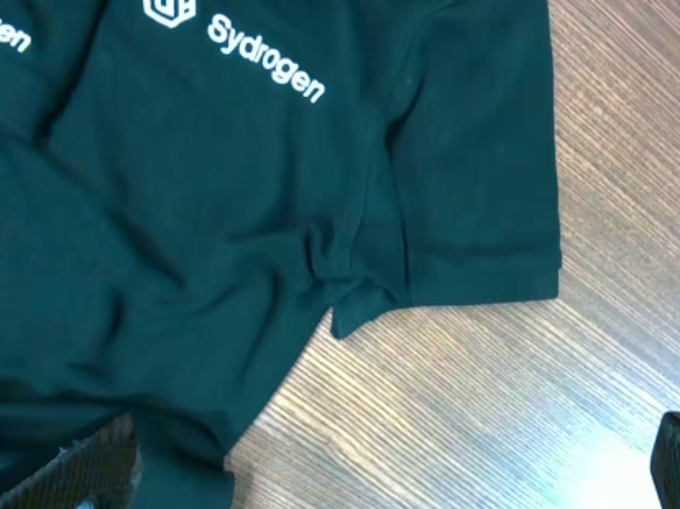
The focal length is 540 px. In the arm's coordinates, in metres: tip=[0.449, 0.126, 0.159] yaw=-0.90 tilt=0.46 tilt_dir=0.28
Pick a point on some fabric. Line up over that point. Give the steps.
Fabric: at (214, 143)
Where the gripper would land: (337, 316)
Gap right in the image ≈ -0.055 m
Gap up in the image ≈ 0.077 m
Image right, in the arm's axes = (cos(yaw), sin(yaw)) = (cos(-0.90), sin(-0.90)) = (0.622, -0.783)
Image up, in the arm's axes = (-sin(yaw), cos(yaw)) = (0.783, 0.622)
Move = gap right × image right + gap up × image up = -0.055 × (0.622, -0.783) + 0.077 × (0.783, 0.622) = (0.026, 0.091) m
New position = tip + move = (0.449, 0.126) + (0.026, 0.091) = (0.475, 0.217) m
Length of the move = √(0.026² + 0.091²) = 0.095 m
Lined up to begin with (within 0.02 m)? 0.095 ≥ 0.02, so no
